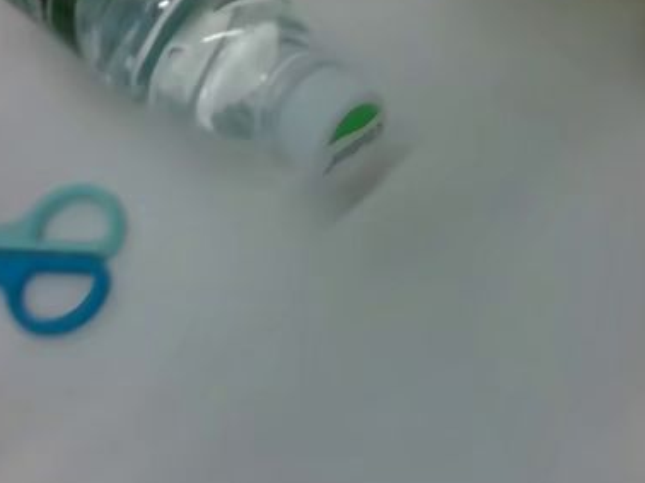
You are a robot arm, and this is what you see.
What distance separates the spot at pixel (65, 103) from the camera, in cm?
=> approximately 38.9 centimetres
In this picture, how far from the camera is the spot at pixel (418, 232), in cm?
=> approximately 32.6 centimetres
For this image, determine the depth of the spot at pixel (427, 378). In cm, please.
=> approximately 30.1 centimetres
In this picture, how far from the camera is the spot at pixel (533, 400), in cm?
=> approximately 29.0 centimetres
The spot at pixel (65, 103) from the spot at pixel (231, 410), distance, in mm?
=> approximately 144 millimetres
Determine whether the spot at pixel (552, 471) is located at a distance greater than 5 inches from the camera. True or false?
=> true
